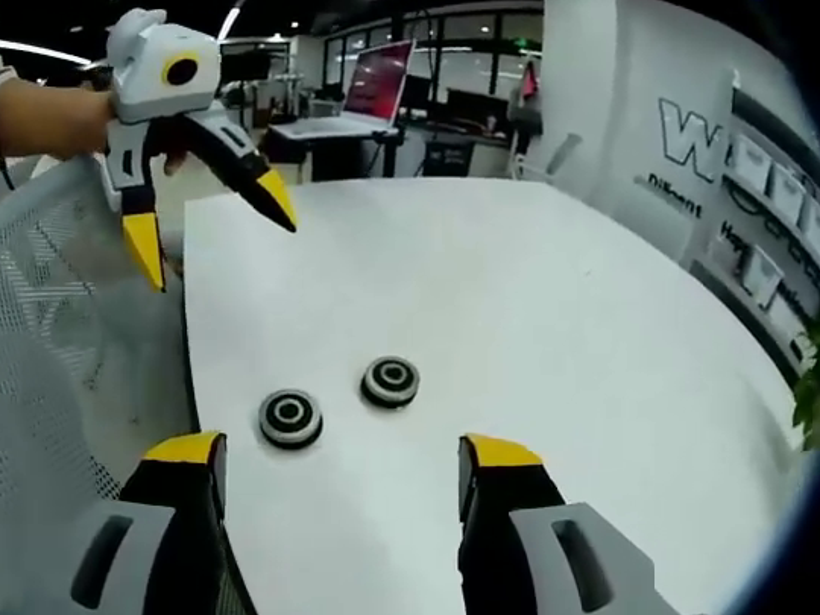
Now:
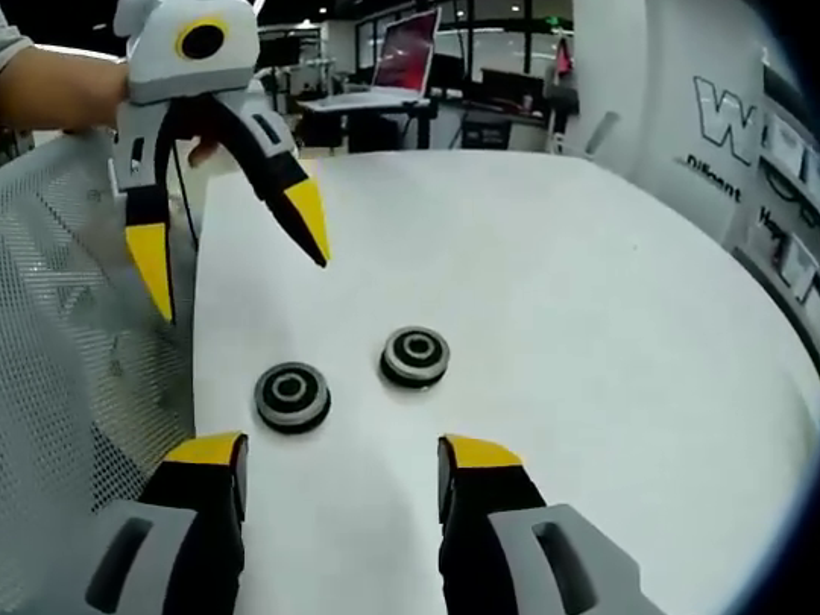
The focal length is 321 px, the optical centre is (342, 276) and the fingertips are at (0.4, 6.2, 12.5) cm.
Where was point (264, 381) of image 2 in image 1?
[267, 405]
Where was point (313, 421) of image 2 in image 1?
[309, 439]
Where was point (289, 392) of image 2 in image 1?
[288, 415]
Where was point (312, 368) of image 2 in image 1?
[306, 394]
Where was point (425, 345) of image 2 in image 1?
[399, 372]
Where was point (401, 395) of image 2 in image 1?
[380, 414]
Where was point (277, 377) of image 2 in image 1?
[277, 402]
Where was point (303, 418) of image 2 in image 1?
[301, 437]
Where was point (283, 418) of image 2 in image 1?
[284, 437]
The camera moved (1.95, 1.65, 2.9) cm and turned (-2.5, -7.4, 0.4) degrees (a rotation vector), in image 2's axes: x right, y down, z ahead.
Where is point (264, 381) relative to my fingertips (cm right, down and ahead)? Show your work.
Match in image 1: (267, 405)
Lens distortion: too large to triangulate
Depth ≈ 17.5 cm
Right of the camera ≈ -4.5 cm
Down from the camera ≈ 6.1 cm
Offset = (right, down, depth) - fingertips = (-4.5, 6.1, 17.5) - (0.4, 6.2, 12.5) = (-4.9, -0.1, 5.0) cm
If I closed now, would that point be between the fingertips? no
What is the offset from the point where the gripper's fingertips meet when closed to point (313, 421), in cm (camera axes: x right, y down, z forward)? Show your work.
Match in image 1: (309, 439)
Lens distortion: large, but it has little effect on this depth
With the camera's turn undone = (309, 439) rotated by (2.5, 7.4, -0.4) degrees = (352, 421)
Disparity in x = 352 - 313 = 39 px
Pixels from centre = 352 - 342 = 10 px
Depth = (focal length × move right - pixels from centre × move ahead) / disparity = (321 × 1.95 - 10 × 2.9) / 39 = (625.95 - 29) / 39 = 596.95 / 39 = 15.3 cm
Right of the camera ≈ -1.5 cm
Down from the camera ≈ 7.4 cm
Offset = (right, down, depth) - fingertips = (-1.5, 7.4, 15.3) - (0.4, 6.2, 12.5) = (-1.9, 1.2, 2.8) cm
If I closed now, would that point be between the fingertips? no
